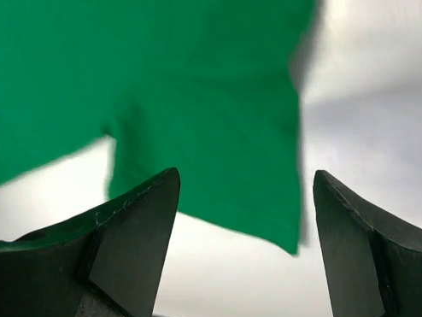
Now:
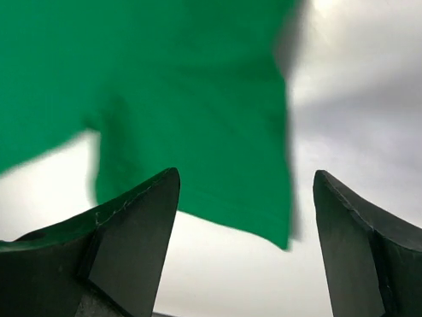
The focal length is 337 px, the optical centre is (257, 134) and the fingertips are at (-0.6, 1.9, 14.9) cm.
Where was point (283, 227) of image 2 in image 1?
[293, 233]
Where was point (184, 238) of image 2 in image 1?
[195, 244]
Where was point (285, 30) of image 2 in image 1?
[300, 46]
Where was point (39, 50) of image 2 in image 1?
[60, 60]
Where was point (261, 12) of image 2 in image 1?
[278, 29]
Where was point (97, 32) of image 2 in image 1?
[118, 44]
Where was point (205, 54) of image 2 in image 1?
[222, 66]
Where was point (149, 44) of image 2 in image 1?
[168, 56]
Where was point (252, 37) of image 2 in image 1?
[268, 52]
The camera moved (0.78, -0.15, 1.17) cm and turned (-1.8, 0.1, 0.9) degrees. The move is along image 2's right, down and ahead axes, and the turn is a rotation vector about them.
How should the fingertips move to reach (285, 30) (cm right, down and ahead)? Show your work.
Same point in image 1: (300, 46)
Lens distortion: small
With the camera's turn undone = (300, 46) rotated by (1.8, -0.1, -0.9) degrees = (298, 34)
Shift in x = 298 - 285 = 13 px
Pixels from centre = 298 - 257 = 41 px
Depth = (focal length · move right - pixels from centre · move ahead) / shift = (337 · 0.78 - 41 · 1.17) / 13 = (262.86 - 47.97) / 13 = 214.89 / 13 = 16.5 cm
Right of the camera = (x - centre x) · depth / focal length = (285 - 257) · 16.5 / 337 = 1.4 cm
Down from the camera = (y - centre y) · depth / focal length = (30 - 134) · 16.5 / 337 = -5.1 cm
From the fingertips = (right, down, depth) - fingertips = (1.4, -5.1, 16.5) - (-0.6, 1.9, 14.9) = (2.0, -7.0, 1.6) cm
Between the fingers? no
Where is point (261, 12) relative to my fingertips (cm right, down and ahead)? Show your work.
Same point in image 1: (278, 29)
Lens distortion: small
With the camera's turn undone = (278, 29) rotated by (1.8, -0.1, -0.9) degrees = (276, 17)
Shift in x = 276 - 261 = 15 px
Pixels from centre = 276 - 257 = 19 px
Depth = (focal length · move right - pixels from centre · move ahead) / shift = (337 · 0.78 - 19 · 1.17) / 15 = (262.86 - 22.23) / 15 = 240.63 / 15 = 16.0 cm
Right of the camera = (x - centre x) · depth / focal length = (261 - 257) · 16.0 / 337 = 0.2 cm
Down from the camera = (y - centre y) · depth / focal length = (12 - 134) · 16.0 / 337 = -5.8 cm
From the fingertips = (right, down, depth) - fingertips = (0.2, -5.8, 16.0) - (-0.6, 1.9, 14.9) = (0.8, -7.7, 1.1) cm
Between the fingers? no
